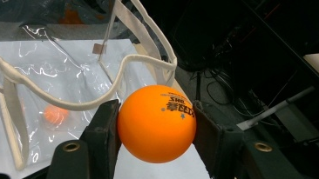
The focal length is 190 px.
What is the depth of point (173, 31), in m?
1.48
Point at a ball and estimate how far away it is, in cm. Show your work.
Position in the image: (55, 116)
Edge pixels: (44, 112), (65, 119)
Span in pixels = sqrt((65 - 44)^2 + (119 - 112)^2) = 22 px
Physical span: about 4.0 cm
Distance from the camera = focal length * physical span / span in pixels = 190 * 4.0 / 22 = 34.5 cm
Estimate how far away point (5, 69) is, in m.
0.14
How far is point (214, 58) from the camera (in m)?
1.74
